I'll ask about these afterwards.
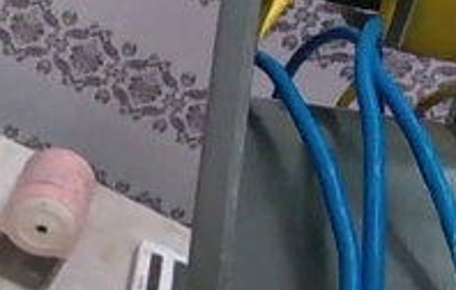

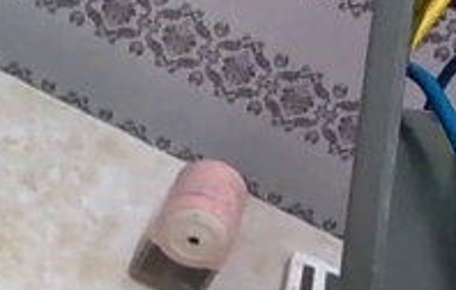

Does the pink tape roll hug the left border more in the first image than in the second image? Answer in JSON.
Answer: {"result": "yes"}
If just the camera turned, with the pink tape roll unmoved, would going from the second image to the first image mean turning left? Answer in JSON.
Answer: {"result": "no"}
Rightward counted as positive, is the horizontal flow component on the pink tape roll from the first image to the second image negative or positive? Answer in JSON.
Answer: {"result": "positive"}
